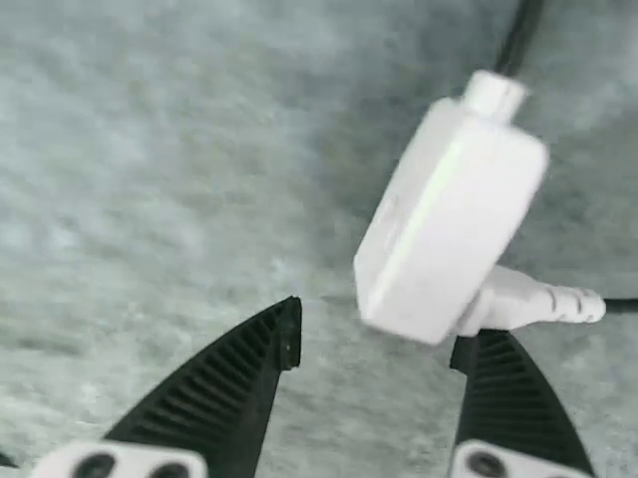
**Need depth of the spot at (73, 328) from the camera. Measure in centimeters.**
~15.3cm

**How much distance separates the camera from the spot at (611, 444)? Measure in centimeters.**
~16.2cm

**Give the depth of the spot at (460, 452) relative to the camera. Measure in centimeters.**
~7.4cm

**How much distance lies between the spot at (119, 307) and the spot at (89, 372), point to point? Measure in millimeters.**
~35mm

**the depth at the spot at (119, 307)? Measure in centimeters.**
~14.8cm

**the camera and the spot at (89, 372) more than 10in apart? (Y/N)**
N

